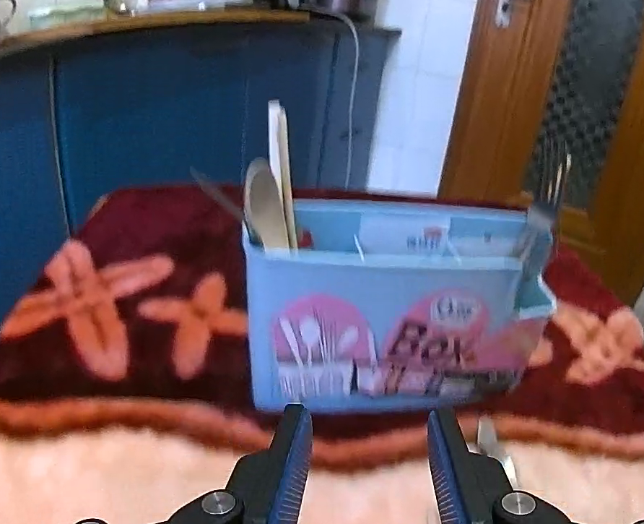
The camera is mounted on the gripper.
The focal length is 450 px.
(1) Please give distance of the light blue utensil box at (391, 307) from the blanket-covered table at (153, 502).
[1] 162 millimetres
[2] 329 millimetres
[3] 231 millimetres
Solution: 1
(2) Who's closer to the camera, the light blue utensil box at (391, 307) or the point at (131, 124)?
[1] the light blue utensil box at (391, 307)
[2] the point at (131, 124)
Solution: 1
(3) camera to the blanket-covered table at (153, 502) distance pls
[1] 194 millimetres
[2] 293 millimetres
[3] 441 millimetres
Solution: 1
(4) Distance of the metal fork at (544, 209) from the lens?
[1] 93 millimetres
[2] 158 millimetres
[3] 268 millimetres
Solution: 3
(5) From the camera's point of view, which is nearer: the point at (582, 348) or the wooden door at (593, 25)?
[1] the point at (582, 348)
[2] the wooden door at (593, 25)
Solution: 1
(6) I need to know: is the point at (297, 328) nearer the camera than the point at (575, 135) is?
[1] Yes
[2] No
Solution: 1
(7) Depth reading at the point at (329, 462)?
[1] 227 millimetres
[2] 43 millimetres
[3] 130 millimetres
[4] 75 millimetres
Solution: 1
(8) I'd like the distance from the camera to the point at (191, 233).
[1] 227 millimetres
[2] 426 millimetres
[3] 801 millimetres
Solution: 2
